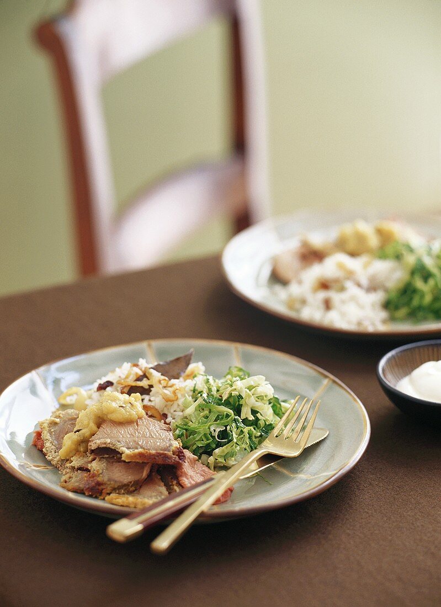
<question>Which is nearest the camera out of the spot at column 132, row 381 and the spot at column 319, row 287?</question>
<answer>The spot at column 132, row 381.</answer>
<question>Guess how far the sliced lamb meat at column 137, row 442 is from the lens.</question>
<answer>28.4 inches.</answer>
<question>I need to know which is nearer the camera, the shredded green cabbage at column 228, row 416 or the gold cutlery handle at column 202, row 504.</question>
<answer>The gold cutlery handle.</answer>
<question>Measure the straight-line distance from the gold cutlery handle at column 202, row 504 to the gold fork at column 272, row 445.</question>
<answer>4.3 inches.</answer>
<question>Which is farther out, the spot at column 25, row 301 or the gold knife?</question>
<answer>The spot at column 25, row 301.</answer>
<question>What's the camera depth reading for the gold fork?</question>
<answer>30.0 inches.</answer>
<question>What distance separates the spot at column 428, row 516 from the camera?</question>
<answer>29.1 inches.</answer>
